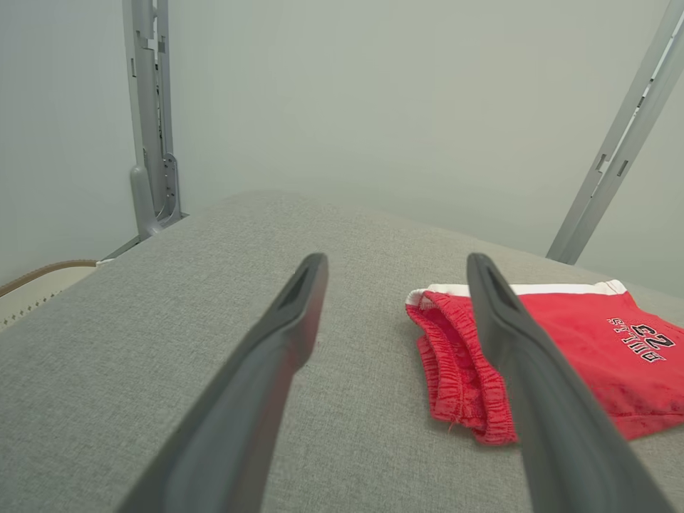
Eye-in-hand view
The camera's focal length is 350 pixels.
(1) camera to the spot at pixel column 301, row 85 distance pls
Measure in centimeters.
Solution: 73.3 cm
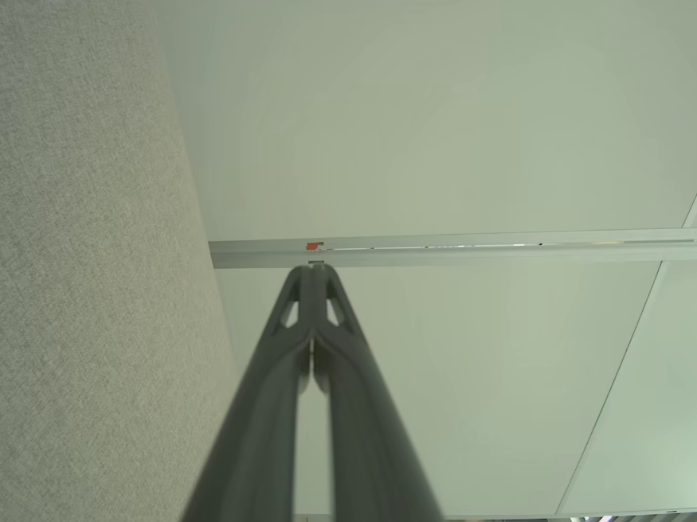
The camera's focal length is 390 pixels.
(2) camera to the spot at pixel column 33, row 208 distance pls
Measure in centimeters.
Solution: 17.6 cm
